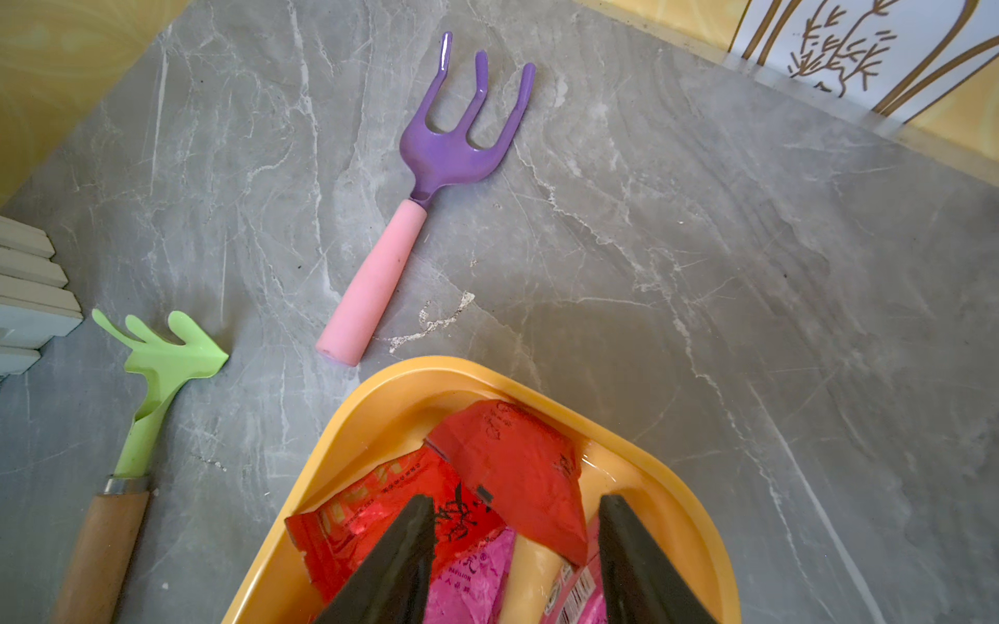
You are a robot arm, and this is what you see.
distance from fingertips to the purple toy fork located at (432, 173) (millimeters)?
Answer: ~201 mm.
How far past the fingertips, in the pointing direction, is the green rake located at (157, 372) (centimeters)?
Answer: ~12.3 cm.
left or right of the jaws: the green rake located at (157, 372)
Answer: Left.
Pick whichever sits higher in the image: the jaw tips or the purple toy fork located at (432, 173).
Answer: The purple toy fork located at (432, 173).
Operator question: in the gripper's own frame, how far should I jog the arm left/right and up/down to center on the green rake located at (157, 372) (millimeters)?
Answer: Left 230 mm, down 46 mm.
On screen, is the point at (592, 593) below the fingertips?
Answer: Yes.
